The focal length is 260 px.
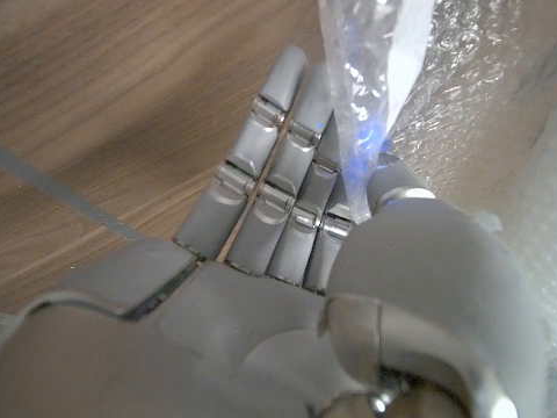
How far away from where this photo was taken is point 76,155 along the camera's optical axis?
260 millimetres

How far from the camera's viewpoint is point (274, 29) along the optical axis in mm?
228

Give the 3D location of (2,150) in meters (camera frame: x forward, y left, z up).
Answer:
(0.243, 0.235, 0.046)

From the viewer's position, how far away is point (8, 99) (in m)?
0.22

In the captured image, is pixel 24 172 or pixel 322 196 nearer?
pixel 322 196

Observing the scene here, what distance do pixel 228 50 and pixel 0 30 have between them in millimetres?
148

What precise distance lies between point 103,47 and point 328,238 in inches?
8.64

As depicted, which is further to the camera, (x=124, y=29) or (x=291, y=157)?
(x=124, y=29)

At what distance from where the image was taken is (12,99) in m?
0.22

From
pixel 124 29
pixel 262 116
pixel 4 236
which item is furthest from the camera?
pixel 4 236

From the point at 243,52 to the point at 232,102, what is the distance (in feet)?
0.14

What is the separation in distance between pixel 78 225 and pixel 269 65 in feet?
0.90

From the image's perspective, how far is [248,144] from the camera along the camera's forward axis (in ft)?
0.36

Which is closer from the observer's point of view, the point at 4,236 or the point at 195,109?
the point at 195,109

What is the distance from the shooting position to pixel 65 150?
0.838 feet

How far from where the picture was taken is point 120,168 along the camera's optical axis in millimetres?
281

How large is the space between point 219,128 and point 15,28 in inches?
5.83

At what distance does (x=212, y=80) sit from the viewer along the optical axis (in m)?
0.24

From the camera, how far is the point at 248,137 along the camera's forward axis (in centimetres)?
10.9

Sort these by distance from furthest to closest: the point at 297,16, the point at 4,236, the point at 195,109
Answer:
the point at 4,236 > the point at 195,109 > the point at 297,16

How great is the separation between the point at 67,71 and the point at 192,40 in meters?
0.10

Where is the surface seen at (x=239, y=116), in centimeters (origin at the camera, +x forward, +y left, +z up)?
(27.5, 3.9, 8.8)

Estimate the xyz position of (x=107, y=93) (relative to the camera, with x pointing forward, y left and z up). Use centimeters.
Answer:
(23.2, 14.2, 8.9)
